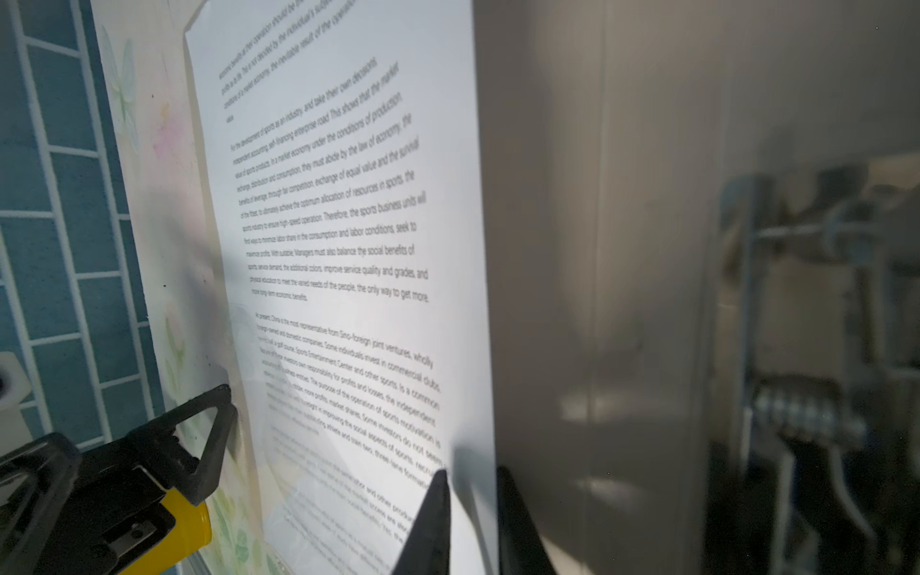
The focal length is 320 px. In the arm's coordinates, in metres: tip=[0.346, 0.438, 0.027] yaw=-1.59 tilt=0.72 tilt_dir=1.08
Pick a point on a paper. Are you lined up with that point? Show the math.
Paper: pixel (337, 86)
Where the gripper would land if lowered vertically: (474, 473)
Error right in the picture ≈ -0.052 m
Error up in the picture ≈ 0.113 m
Picture right, in the arm's axes = (cos(yaw), sin(yaw)) = (cos(-1.59), sin(-1.59)) = (-0.019, -1.000)
Picture up, in the arm's axes = (-sin(yaw), cos(yaw)) = (1.000, -0.019)
Move = error right × picture right + error up × picture up = -0.052 × (-0.019, -1.000) + 0.113 × (1.000, -0.019) = (0.114, 0.050) m
Target = tip + move = (0.346, 0.438) + (0.114, 0.050) = (0.460, 0.488) m
Length of the move = √(0.114² + 0.050²) = 0.124 m
Lined up (within 0.02 m)? 0.124 ≥ 0.02, so no
